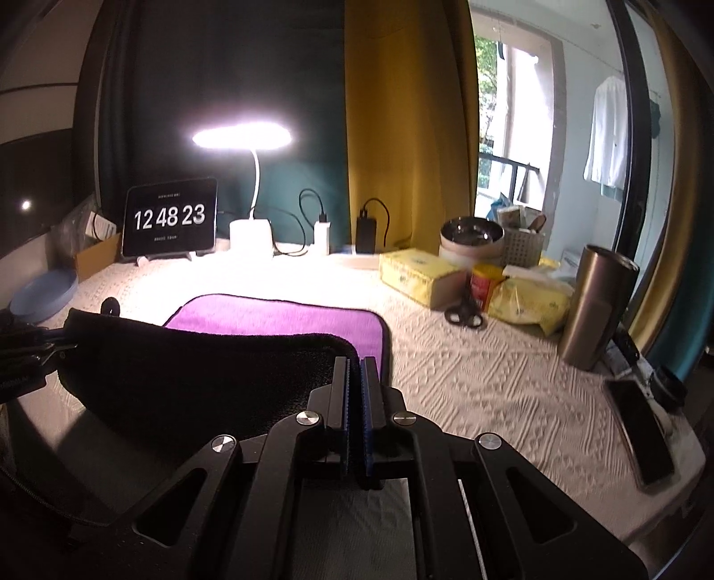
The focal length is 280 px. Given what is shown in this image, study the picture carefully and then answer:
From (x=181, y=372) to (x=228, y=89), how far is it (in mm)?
608

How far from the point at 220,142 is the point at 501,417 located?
1.746 ft

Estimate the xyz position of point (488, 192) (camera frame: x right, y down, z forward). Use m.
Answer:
(1.262, -0.921, 2.226)

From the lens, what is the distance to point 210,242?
544 mm

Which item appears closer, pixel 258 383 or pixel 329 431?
pixel 329 431

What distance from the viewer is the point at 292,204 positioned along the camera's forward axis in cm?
55.7

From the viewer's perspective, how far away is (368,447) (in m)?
0.069

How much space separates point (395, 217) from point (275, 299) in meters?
0.306

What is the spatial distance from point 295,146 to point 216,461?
1.849ft

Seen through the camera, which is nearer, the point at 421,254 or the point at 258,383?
the point at 258,383

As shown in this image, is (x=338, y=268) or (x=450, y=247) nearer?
(x=450, y=247)

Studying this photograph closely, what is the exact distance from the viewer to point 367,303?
1.344 ft

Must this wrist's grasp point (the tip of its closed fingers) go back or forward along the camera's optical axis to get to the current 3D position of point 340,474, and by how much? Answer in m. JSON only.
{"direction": "back", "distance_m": 0.065}

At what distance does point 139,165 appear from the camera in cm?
50.8

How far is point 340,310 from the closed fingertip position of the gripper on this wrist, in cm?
25.6

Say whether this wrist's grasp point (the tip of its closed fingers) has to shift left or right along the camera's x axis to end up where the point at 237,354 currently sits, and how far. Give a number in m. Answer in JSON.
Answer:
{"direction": "left", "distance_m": 0.064}

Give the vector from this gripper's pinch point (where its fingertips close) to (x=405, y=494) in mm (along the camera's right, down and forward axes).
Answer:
(37, 111, 29)

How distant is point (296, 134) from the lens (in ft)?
1.588

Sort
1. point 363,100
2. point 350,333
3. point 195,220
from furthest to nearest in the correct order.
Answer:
point 195,220 > point 363,100 > point 350,333

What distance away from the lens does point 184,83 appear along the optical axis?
16.70 inches

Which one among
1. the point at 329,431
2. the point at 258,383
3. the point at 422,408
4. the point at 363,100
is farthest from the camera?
the point at 363,100

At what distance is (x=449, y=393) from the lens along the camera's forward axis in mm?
252

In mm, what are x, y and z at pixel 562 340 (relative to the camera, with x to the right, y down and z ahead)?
(282, 65, 288)

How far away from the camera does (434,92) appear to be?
392mm

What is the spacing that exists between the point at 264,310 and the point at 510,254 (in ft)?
1.439

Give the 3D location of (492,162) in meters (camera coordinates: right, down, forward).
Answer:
(1.205, -1.124, 1.976)

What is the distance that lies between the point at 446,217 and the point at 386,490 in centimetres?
49.8
